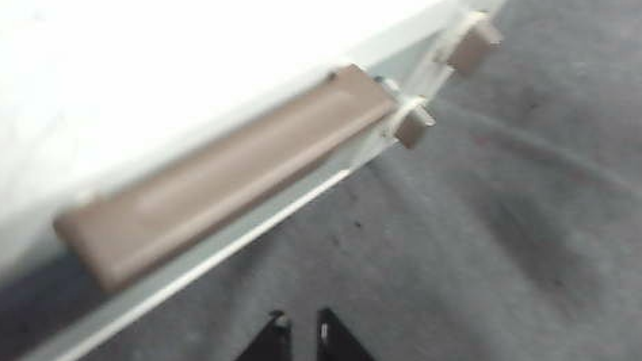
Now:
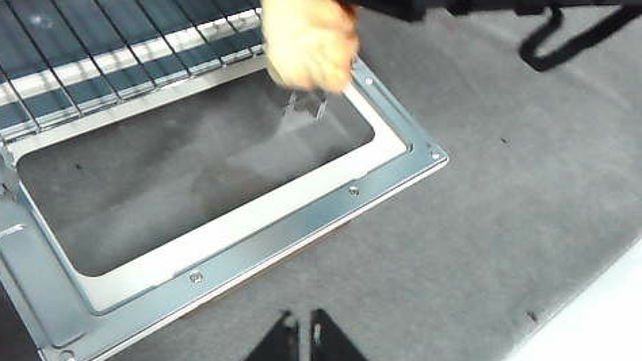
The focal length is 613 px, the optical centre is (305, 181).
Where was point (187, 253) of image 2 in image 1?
out of view
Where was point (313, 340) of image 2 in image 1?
on the gripper
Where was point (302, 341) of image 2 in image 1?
on the gripper
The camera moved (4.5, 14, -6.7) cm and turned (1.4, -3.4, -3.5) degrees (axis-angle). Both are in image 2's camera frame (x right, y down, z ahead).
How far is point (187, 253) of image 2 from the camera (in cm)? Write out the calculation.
Same point in image 1: out of view, so can't triangulate
Depth by eye ≈ 34.6 cm
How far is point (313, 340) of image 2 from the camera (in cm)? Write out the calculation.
Same point in image 1: it moves with the camera, so can't triangulate
Depth by eye ≈ 10.3 cm
